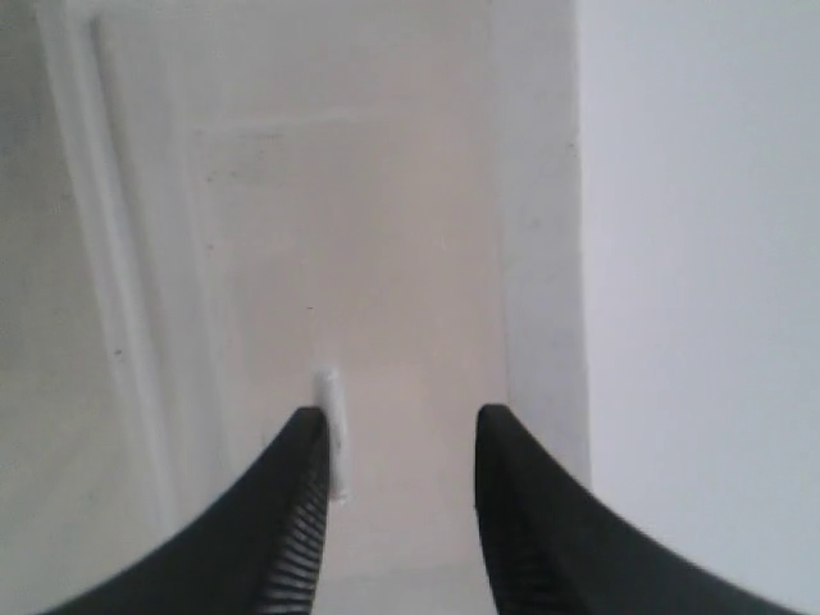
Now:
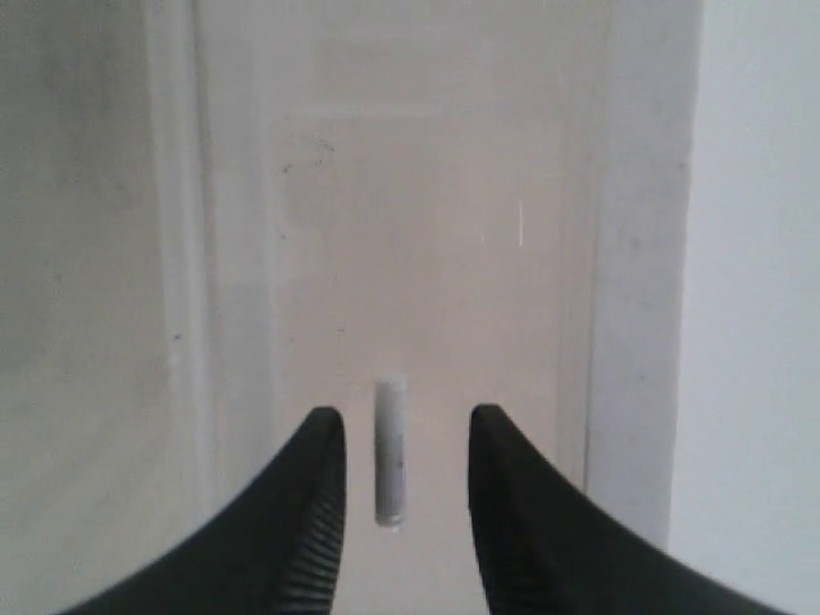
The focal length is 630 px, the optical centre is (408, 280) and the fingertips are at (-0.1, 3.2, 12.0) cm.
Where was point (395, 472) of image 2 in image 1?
[337, 452]
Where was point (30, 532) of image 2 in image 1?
[18, 538]
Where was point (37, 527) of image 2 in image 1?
[25, 533]
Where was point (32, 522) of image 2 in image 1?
[19, 529]
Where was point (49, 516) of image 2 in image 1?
[34, 522]
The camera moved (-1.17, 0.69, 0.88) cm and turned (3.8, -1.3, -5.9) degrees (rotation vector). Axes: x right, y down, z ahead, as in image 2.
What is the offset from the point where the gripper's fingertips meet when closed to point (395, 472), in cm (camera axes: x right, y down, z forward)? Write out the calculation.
Same point in image 1: (337, 452)
Lens distortion: small
With the camera's turn undone = (337, 452) rotated by (-3.8, 1.3, 5.9) degrees = (330, 489)
Shift in x = 330 - 395 = -65 px
Pixels from centre = 330 - 408 = -78 px
Depth = (focal length * move right - pixels from centre * move ahead) / shift = (630 * (-1.17) - (-78) * 0.88) / (-65) = (-737.1 - (-68.64)) / (-65) = -668.46 / (-65) = 10.3 cm
Right of the camera = (x - centre x) * depth / focal length = (395 - 408) * 10.3 / 630 = -0.2 cm
Down from the camera = (y - centre y) * depth / focal length = (472 - 280) * 10.3 / 630 = 3.1 cm
Offset = (right, down, depth) - fingertips = (-0.2, 3.1, 10.3) - (-0.1, 3.2, 12.0) = (-0.1, -0.1, -1.7) cm
If I closed now, would that point be between the fingertips? yes
